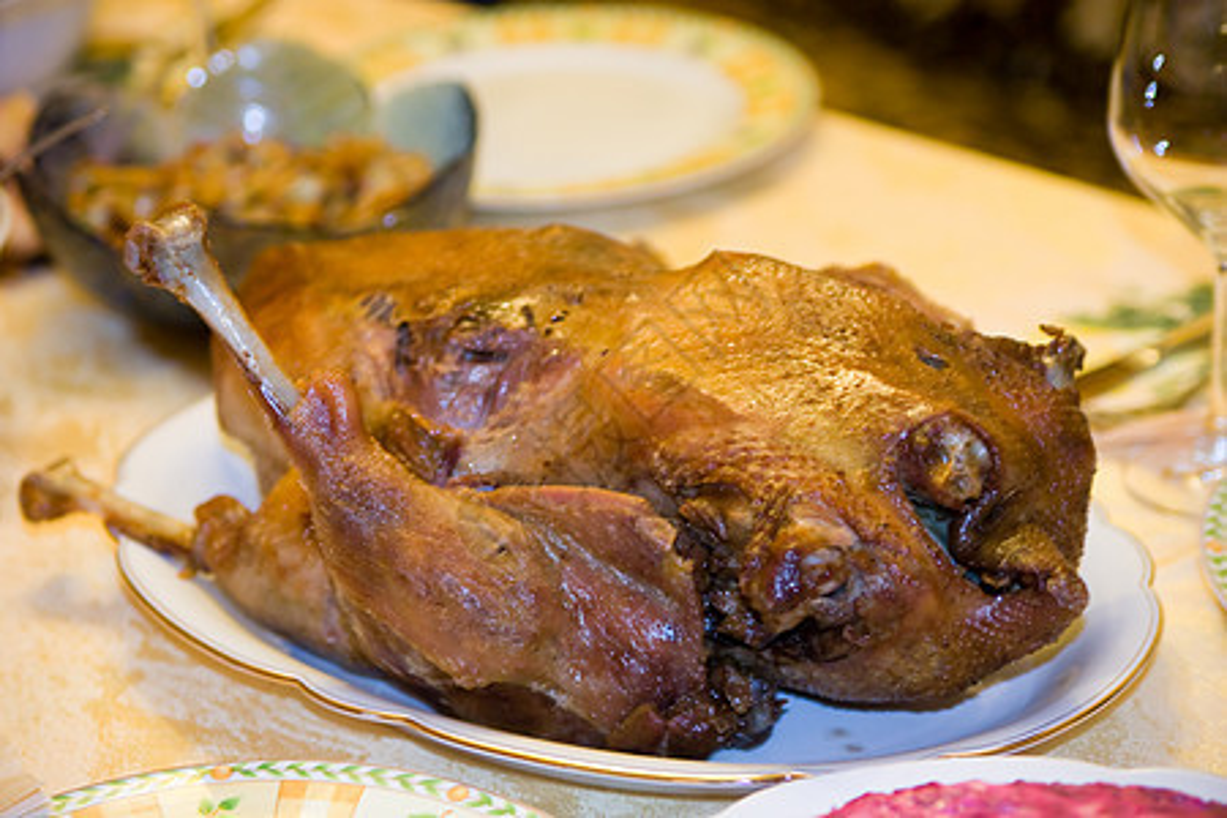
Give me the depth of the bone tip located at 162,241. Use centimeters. Somewhere near 71.1 centimeters.
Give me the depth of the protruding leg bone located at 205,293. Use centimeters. Somewhere near 71.8 centimeters.
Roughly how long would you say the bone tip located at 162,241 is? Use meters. around 0.030 meters
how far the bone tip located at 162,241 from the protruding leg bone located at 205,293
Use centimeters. Looks like 2.2 centimeters.
